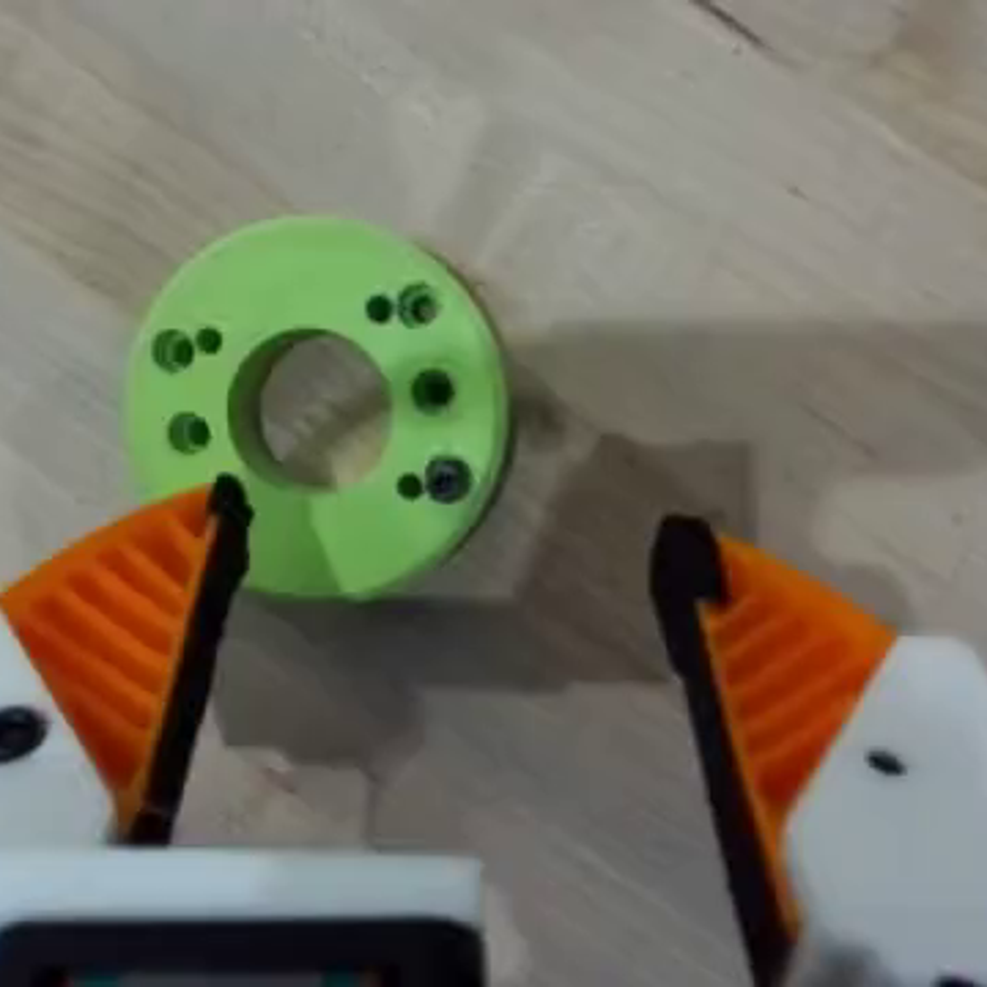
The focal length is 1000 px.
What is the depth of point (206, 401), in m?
0.23
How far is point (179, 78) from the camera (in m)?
0.24
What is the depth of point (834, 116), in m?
0.23
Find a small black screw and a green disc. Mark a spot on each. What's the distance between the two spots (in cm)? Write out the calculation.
Small black screw: at (445, 470), depth ≈ 22.3 cm
Green disc: at (305, 275), depth ≈ 22.3 cm
Difference in the image plane ≈ 5.3 cm
Depth difference = 22.3 - 22.3 = 0.0 cm
Straight-line distance = sqrt(difference in the image plane^2 + depth difference^2) = sqrt(5.3^2 + 0.0^2) = 5.3 cm
